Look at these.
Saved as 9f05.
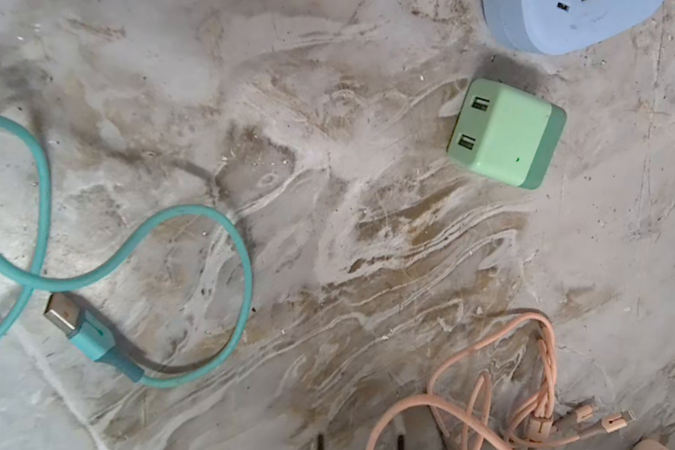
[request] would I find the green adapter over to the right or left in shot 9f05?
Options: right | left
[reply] right
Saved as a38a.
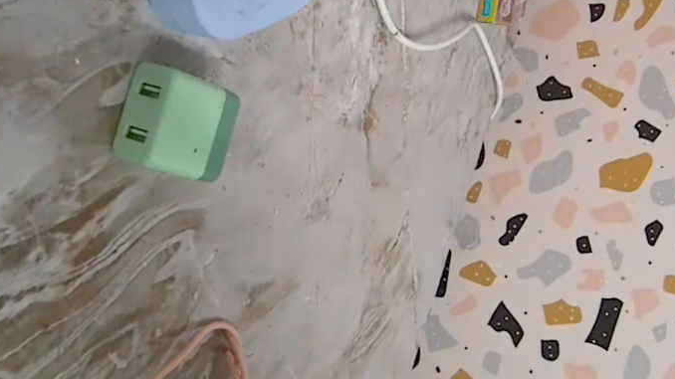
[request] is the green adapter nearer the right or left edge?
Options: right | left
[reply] left
